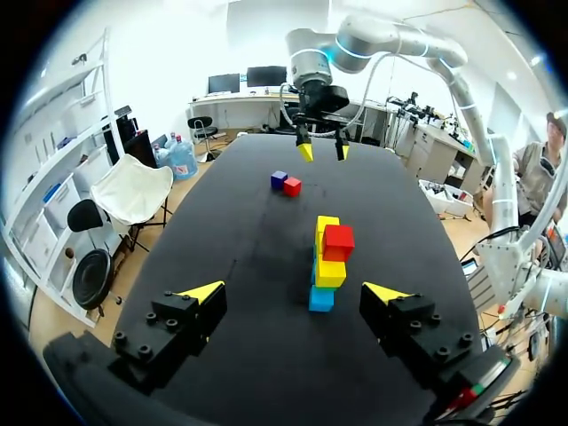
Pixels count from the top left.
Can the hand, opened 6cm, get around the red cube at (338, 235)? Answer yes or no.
Yes
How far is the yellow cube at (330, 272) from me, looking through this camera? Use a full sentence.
Looking through the camera, the yellow cube at (330, 272) is about 19.8cm away.
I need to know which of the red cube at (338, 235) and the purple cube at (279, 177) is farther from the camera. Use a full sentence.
In terms of distance to the camera, between the red cube at (338, 235) and the purple cube at (279, 177) the larger belongs to the purple cube.
